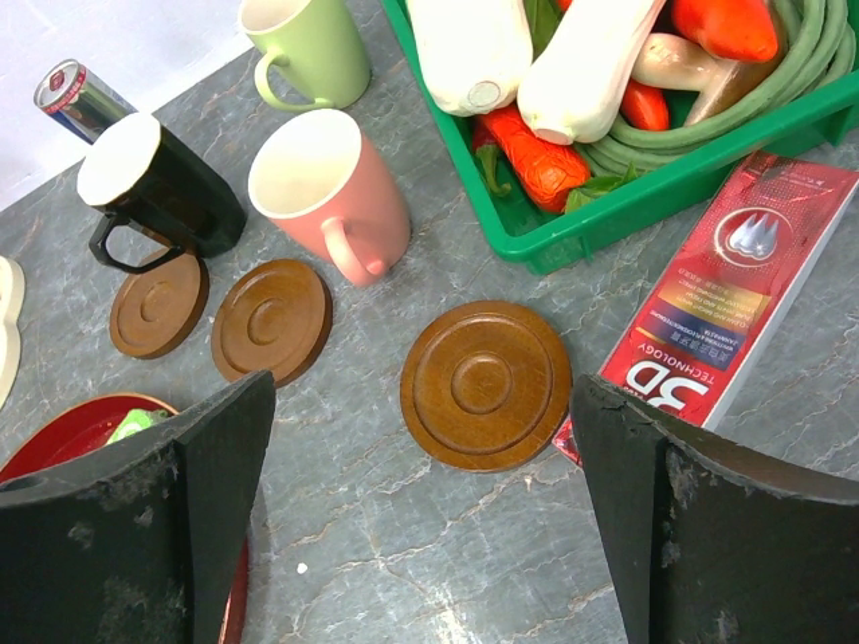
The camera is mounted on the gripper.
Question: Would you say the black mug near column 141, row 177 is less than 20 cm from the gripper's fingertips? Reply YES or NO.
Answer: NO

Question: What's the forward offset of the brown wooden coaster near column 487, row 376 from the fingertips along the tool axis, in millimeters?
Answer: 102 mm

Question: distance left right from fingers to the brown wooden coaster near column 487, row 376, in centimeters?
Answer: right by 4.1 cm

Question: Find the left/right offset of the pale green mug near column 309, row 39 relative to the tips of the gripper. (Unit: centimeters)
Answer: left by 8.7 cm

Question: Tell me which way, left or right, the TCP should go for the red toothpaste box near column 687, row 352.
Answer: right

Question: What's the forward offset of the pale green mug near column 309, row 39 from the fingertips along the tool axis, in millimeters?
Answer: 358 mm

